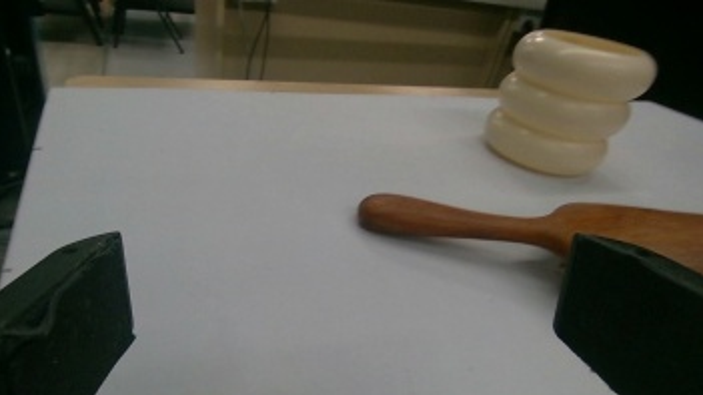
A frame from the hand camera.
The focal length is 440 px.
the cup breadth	4 inches
